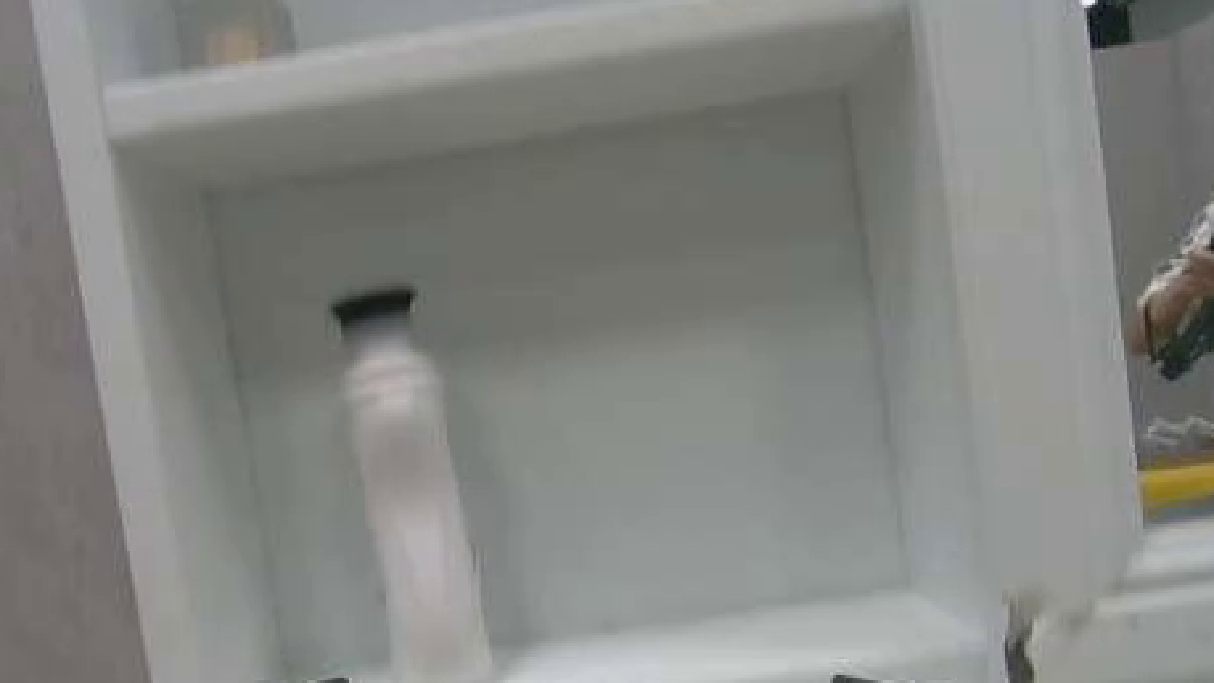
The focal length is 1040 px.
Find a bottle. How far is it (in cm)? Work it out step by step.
Position in the image: (413, 493)
Edge pixels: (365, 513), (458, 495)
Apparent size = sqrt((458 - 365)^2 + (513 - 495)^2) = 95 px
Actual size: about 3.4 cm
Depth = focal length * actual size / apparent size = 1040 * 3.4 / 95 = 37.2 cm
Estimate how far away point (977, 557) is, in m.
0.324
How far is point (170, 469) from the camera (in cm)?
34.6
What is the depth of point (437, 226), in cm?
43.0
